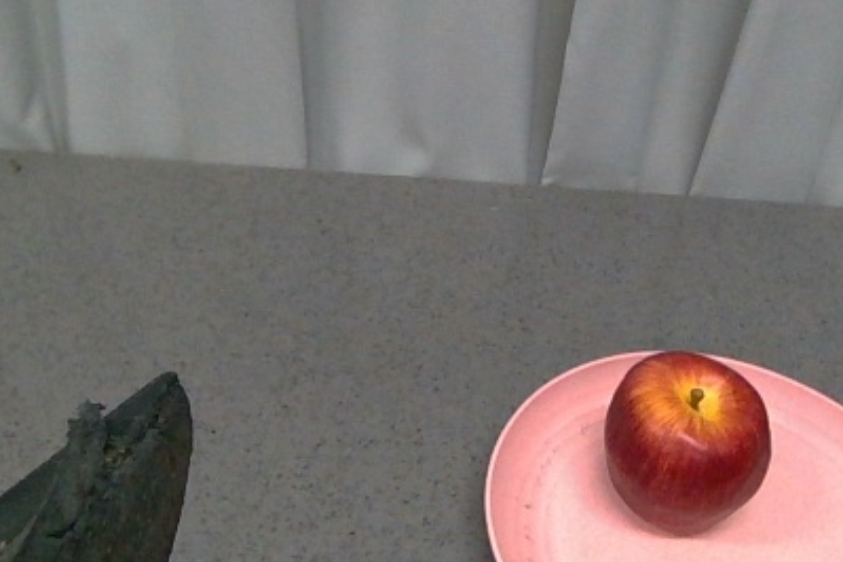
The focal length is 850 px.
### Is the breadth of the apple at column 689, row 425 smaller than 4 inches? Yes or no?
Yes.

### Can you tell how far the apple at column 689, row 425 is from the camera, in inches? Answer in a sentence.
Measured from the camera, the apple at column 689, row 425 is 15.1 inches away.

